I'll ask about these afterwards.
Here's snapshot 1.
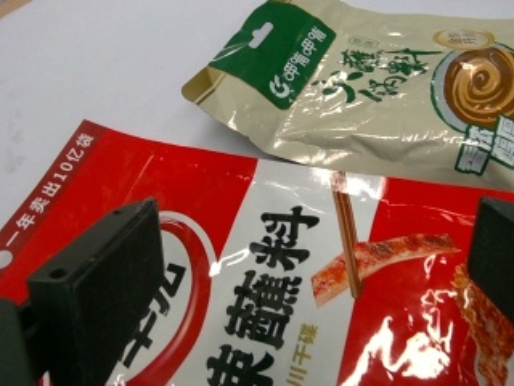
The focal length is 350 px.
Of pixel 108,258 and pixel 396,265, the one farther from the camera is pixel 396,265.
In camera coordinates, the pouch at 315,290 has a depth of 123 mm.
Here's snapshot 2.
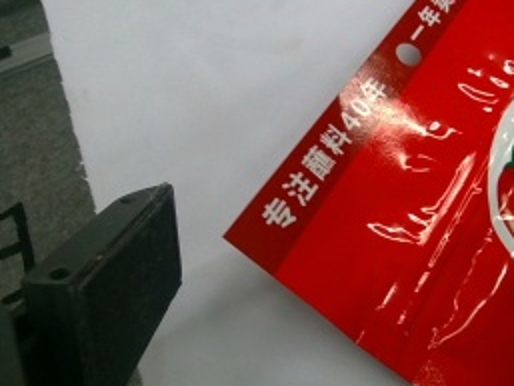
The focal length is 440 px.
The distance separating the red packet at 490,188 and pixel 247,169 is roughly 71 mm.
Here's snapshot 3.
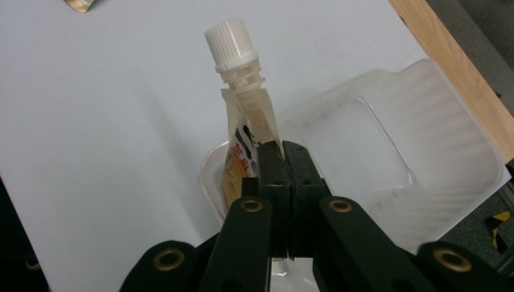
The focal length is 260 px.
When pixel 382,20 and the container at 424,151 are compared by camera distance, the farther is pixel 382,20.
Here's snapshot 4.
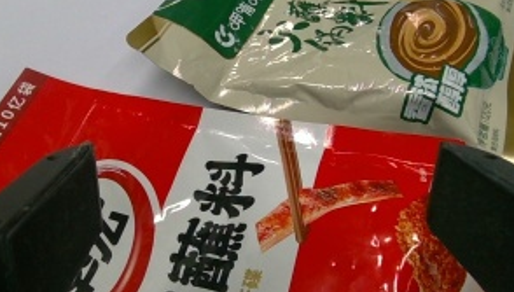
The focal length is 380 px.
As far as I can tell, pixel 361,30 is 186 mm from the camera.
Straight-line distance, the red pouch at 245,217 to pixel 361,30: 108 mm.
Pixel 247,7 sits 212 mm from the camera.
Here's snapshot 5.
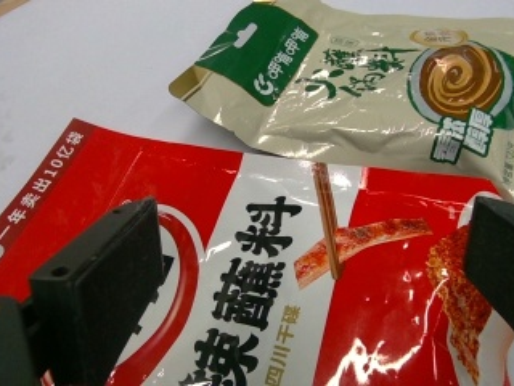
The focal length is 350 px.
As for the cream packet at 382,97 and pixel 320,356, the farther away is the cream packet at 382,97.
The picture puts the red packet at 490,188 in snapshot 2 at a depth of 110 mm.
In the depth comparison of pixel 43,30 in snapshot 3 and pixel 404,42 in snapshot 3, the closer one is pixel 43,30 in snapshot 3.
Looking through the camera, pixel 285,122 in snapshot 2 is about 141 mm away.
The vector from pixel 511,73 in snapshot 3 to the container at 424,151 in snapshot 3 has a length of 1388 mm.
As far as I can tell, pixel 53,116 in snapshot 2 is 945 mm from the camera.
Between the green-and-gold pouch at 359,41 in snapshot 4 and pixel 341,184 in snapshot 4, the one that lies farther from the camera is the green-and-gold pouch at 359,41 in snapshot 4.
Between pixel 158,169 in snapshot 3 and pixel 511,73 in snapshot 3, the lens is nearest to pixel 158,169 in snapshot 3.
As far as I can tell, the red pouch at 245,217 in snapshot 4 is 141 mm from the camera.
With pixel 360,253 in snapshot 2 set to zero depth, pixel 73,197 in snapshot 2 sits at 739 mm.
